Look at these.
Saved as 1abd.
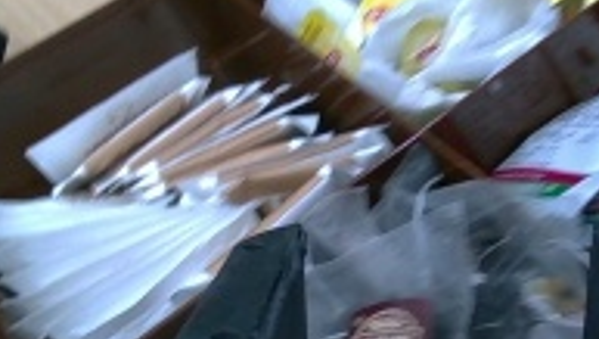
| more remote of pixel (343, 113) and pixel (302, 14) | pixel (302, 14) |
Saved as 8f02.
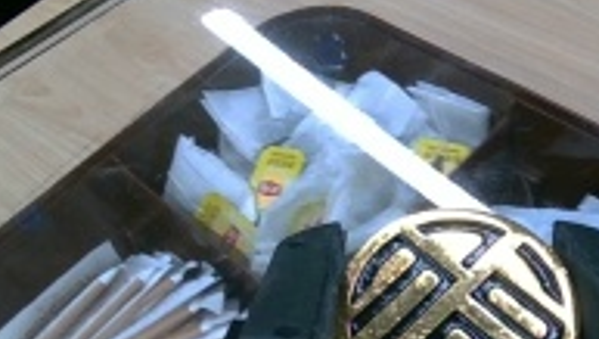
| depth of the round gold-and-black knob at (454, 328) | 8.8 centimeters |
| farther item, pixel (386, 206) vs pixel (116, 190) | pixel (116, 190) |
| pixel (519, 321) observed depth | 8.6 centimeters |
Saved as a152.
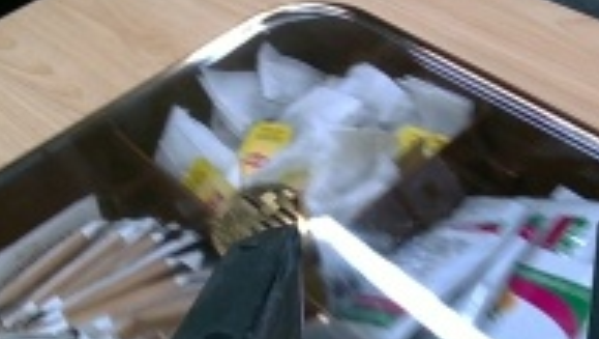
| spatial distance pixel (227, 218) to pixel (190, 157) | 8.1 centimeters |
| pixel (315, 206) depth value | 27.7 centimeters |
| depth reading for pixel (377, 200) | 26.9 centimeters |
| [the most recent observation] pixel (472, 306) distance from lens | 22.8 centimeters |
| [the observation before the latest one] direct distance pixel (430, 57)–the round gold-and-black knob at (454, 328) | 22.9 centimeters |
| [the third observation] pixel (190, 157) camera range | 31.3 centimeters |
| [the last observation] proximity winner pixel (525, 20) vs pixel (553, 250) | pixel (553, 250) |
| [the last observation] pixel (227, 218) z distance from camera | 23.8 centimeters |
